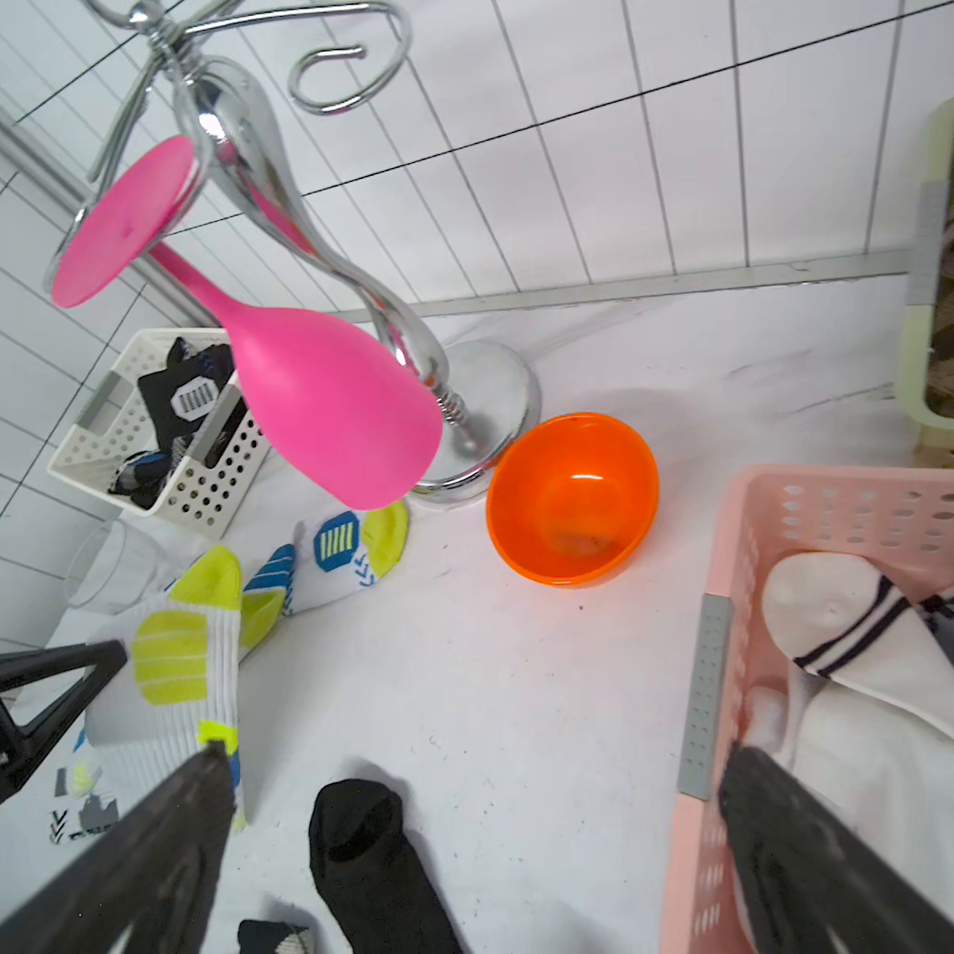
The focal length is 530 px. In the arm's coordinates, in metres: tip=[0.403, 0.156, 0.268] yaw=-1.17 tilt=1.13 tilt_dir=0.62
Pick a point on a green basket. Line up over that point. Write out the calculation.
Green basket: pixel (920, 347)
Where the gripper would land: (674, 849)
Gap right in the image ≈ 0.163 m
Gap up in the image ≈ 0.181 m
Image right, in the arm's axes = (cos(yaw), sin(yaw)) = (cos(-1.17), sin(-1.17)) = (0.390, -0.921)
Image up, in the arm's axes = (-sin(yaw), cos(yaw)) = (0.921, 0.390)
Move = gap right × image right + gap up × image up = 0.163 × (0.390, -0.921) + 0.181 × (0.921, 0.390) = (0.230, -0.080) m
New position = tip + move = (0.403, 0.156) + (0.230, -0.080) = (0.633, 0.076) m
Distance to move = √(0.230² + (-0.080)²) = 0.244 m
Lined up already (within 0.02 m)? 0.244 ≥ 0.02, so no
